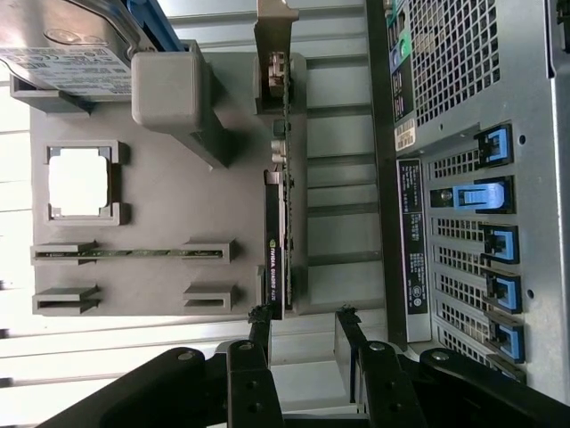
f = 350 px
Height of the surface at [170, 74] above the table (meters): 0.14
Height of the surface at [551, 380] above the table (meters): 0.16
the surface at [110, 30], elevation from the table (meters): 0.12
